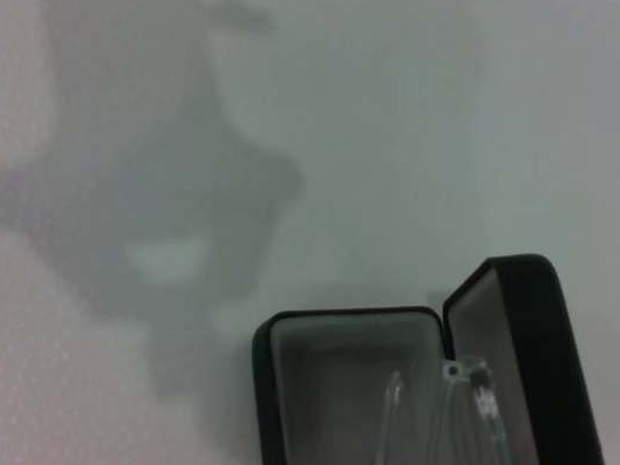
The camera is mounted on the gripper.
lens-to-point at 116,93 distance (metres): 0.229
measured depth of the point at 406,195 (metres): 0.264
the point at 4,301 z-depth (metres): 0.196
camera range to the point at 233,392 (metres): 0.213
